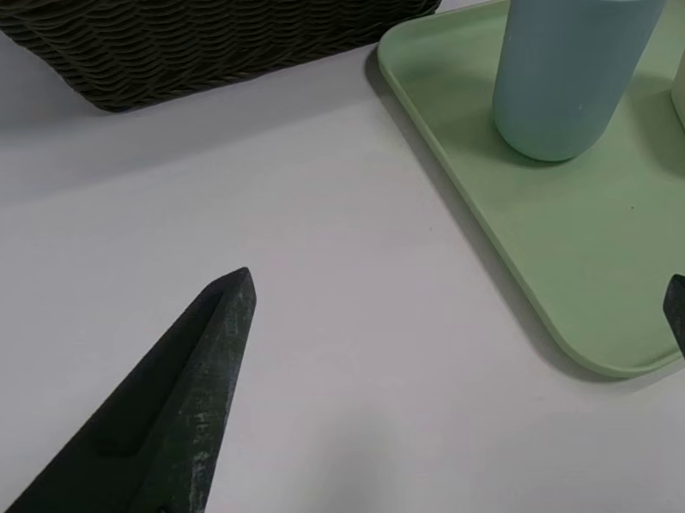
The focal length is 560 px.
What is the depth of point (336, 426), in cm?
23.9
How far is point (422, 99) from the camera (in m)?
0.339
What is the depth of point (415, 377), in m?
0.252
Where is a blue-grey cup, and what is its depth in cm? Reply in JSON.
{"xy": [577, 35], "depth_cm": 24.2}
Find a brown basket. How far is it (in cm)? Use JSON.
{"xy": [142, 48], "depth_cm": 28.6}
